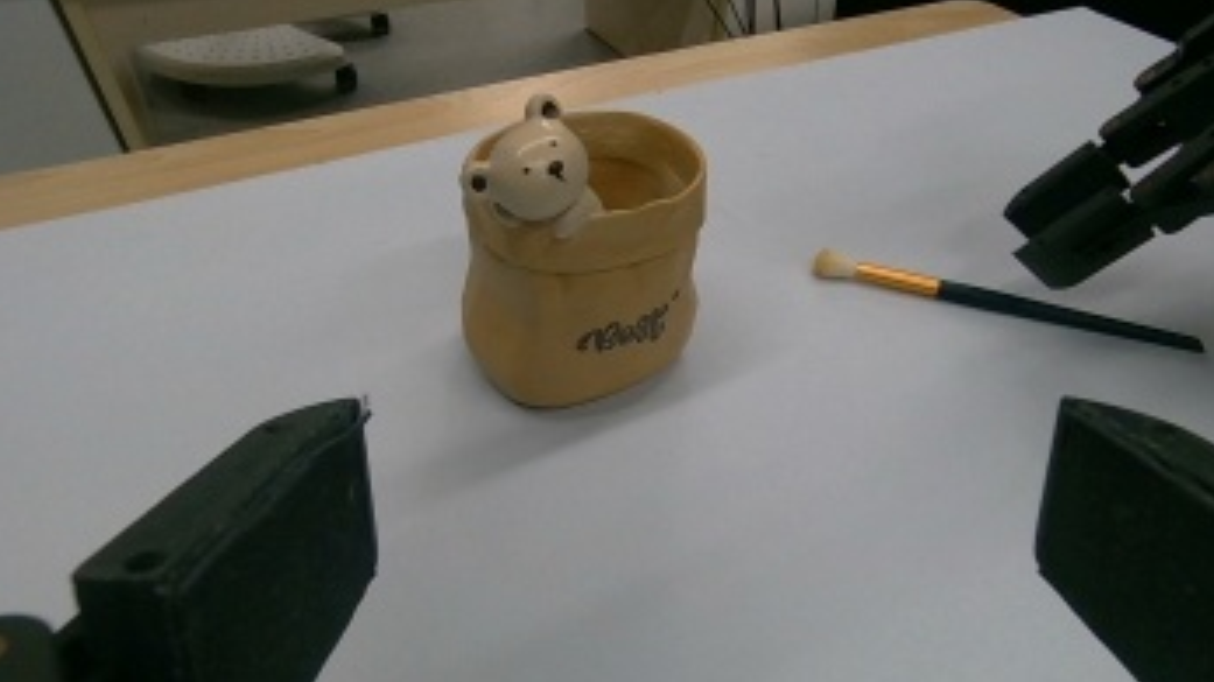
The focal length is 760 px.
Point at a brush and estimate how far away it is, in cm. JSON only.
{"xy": [834, 267], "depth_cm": 32.9}
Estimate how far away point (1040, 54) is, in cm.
53.2
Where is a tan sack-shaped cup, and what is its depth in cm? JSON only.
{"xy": [582, 183], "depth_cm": 20.8}
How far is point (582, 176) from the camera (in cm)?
20.7
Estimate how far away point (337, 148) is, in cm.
42.8
